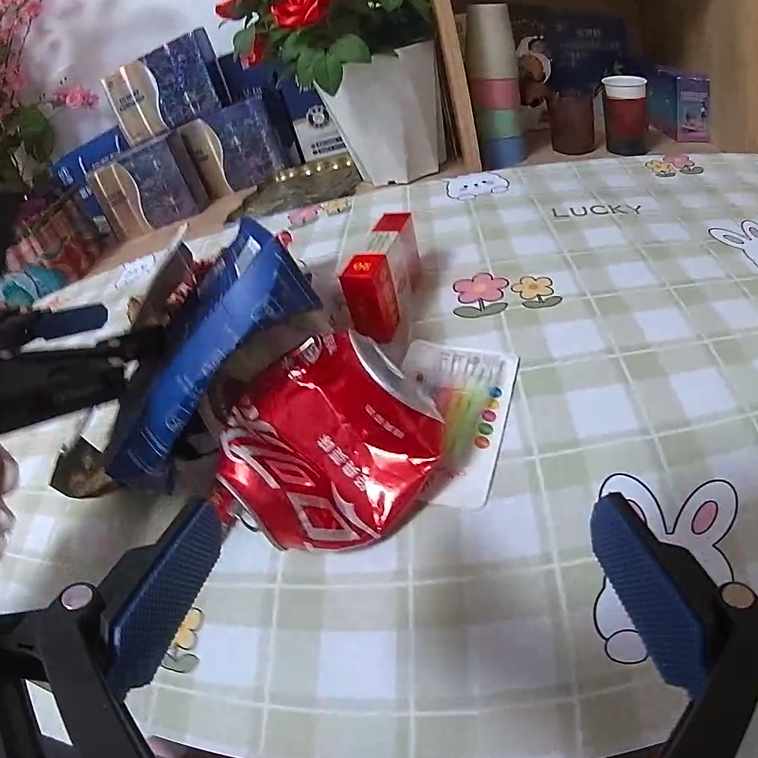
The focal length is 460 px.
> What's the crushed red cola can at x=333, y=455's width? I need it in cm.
9.0 cm
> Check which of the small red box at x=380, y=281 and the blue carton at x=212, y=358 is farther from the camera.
The small red box
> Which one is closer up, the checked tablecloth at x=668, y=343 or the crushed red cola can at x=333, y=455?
The crushed red cola can
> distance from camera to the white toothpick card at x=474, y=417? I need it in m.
0.256 m
